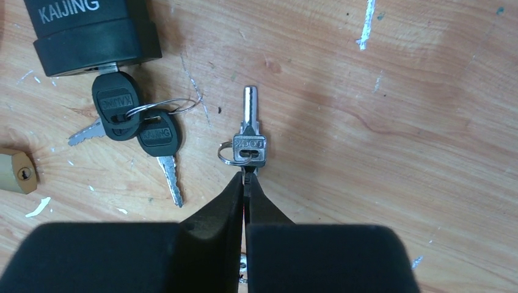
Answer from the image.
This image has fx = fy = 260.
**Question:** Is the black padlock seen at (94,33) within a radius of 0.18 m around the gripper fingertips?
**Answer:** Yes.

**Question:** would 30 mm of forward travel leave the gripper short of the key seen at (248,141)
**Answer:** No.

